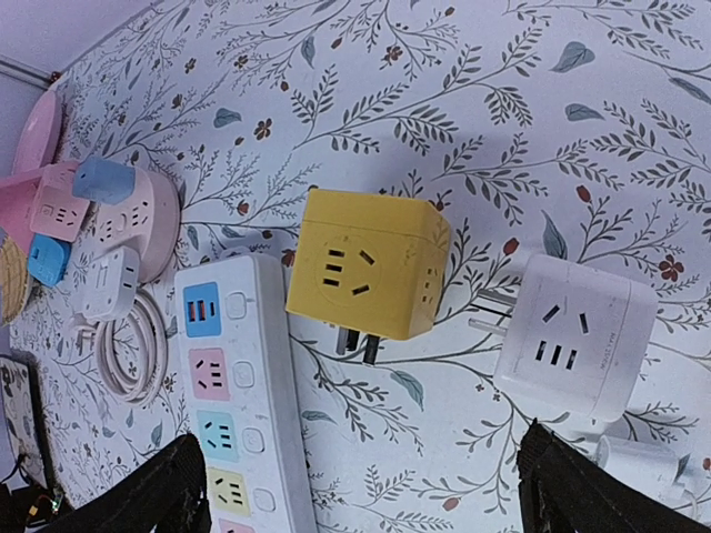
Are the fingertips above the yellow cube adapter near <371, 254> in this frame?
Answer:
No.
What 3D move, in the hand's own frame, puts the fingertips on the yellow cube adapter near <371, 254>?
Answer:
You'd move 0.5 cm right, 2.4 cm up and 8.1 cm forward.
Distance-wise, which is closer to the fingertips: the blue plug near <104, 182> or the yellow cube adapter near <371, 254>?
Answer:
Should be the yellow cube adapter.
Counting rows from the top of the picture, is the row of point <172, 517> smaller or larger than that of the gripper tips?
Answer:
The row number is larger for point <172, 517>.
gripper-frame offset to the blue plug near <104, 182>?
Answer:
In the end effector's own frame, reaching the blue plug near <104, 182> takes a move of 20.3 cm left, 3.9 cm up and 19.6 cm forward.
